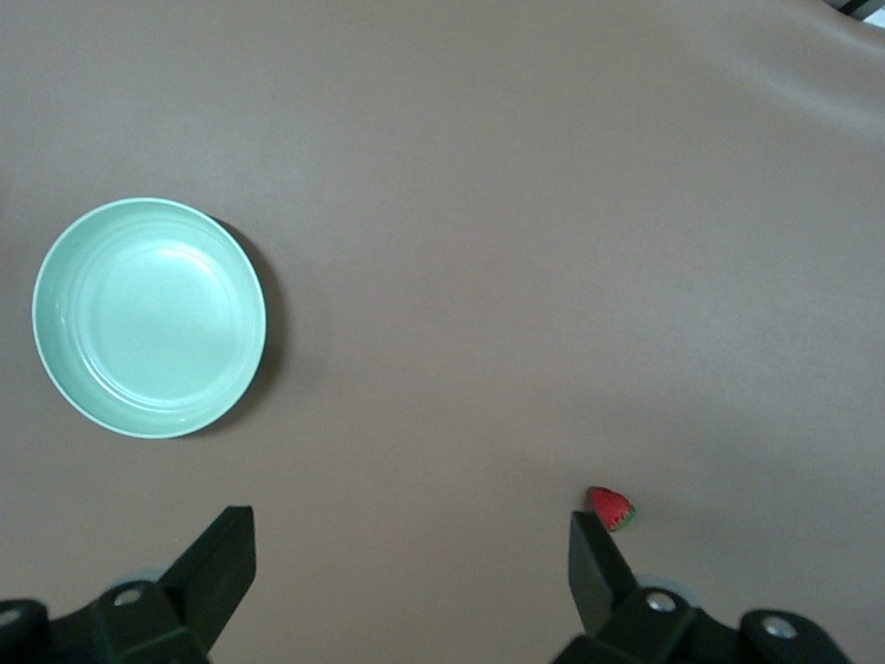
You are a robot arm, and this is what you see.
1. Which edge of the photo, left or right, is the plate at (x=148, y=300) nearer to?
Left.
2. If the gripper's shell got scuffed by the small red strawberry at (x=616, y=511), which side, right or left in the camera's view, would the scuff most likely be on?
Right.
